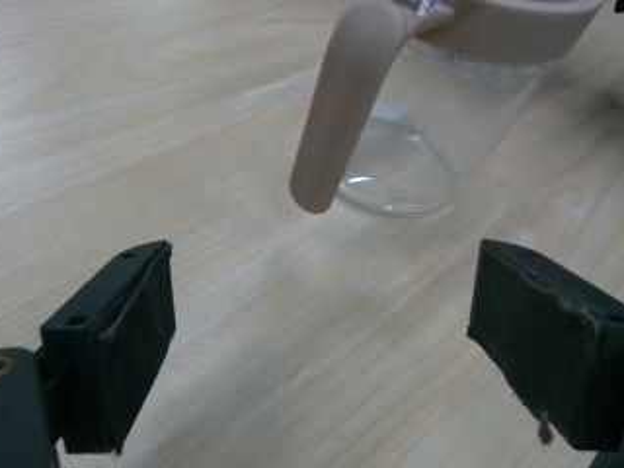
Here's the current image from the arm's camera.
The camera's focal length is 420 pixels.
Which is at a greater distance from the camera, the spot at (168, 229) or the spot at (24, 51)? -> spot at (24, 51)
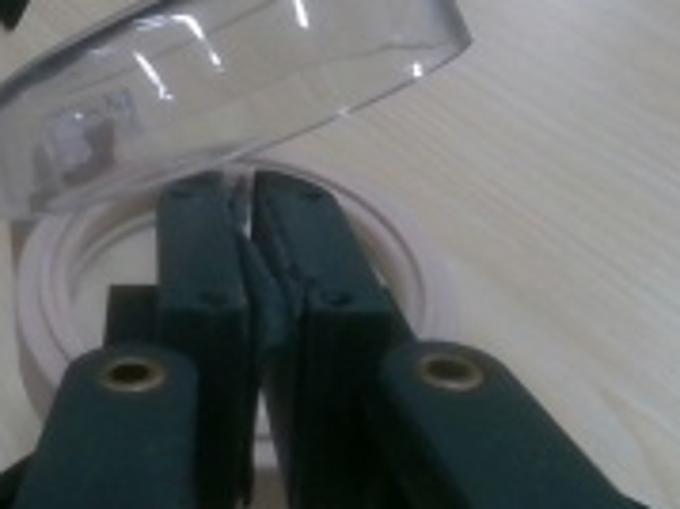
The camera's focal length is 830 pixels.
Which is at a greater distance from the camera, the spot at (548, 377) or the spot at (93, 146)? -> spot at (548, 377)
